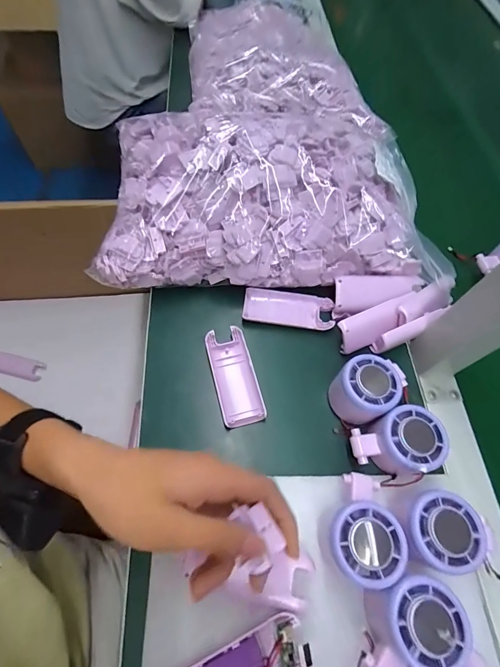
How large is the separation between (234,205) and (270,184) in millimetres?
44

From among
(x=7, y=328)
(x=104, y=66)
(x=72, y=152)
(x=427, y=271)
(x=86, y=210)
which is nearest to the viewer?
(x=427, y=271)

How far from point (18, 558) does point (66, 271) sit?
2.012ft

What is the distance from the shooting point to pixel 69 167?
59.56 inches

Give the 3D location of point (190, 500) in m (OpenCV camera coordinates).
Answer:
(-0.038, 0.105, 0.225)

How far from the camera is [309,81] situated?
491 millimetres

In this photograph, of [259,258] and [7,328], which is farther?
[7,328]

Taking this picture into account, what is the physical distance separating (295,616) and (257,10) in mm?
856

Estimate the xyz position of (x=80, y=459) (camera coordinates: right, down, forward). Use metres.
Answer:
(-0.113, 0.083, 0.232)

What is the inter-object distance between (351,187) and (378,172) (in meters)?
0.044

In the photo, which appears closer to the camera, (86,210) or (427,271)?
(427,271)

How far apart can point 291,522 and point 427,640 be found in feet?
0.393

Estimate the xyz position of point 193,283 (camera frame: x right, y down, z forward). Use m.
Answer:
(-0.067, -0.060, 0.411)

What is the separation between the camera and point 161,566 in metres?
0.304

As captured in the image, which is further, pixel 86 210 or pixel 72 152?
pixel 72 152

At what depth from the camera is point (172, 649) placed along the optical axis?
286 millimetres

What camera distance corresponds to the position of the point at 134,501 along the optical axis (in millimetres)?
216

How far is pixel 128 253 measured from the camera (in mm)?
366

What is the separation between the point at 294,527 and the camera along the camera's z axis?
24.0cm

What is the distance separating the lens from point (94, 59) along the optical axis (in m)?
0.924

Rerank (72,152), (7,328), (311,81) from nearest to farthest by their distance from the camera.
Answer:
(311,81), (7,328), (72,152)

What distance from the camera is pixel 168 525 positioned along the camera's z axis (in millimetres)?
217

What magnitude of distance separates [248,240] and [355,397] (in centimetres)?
19.3
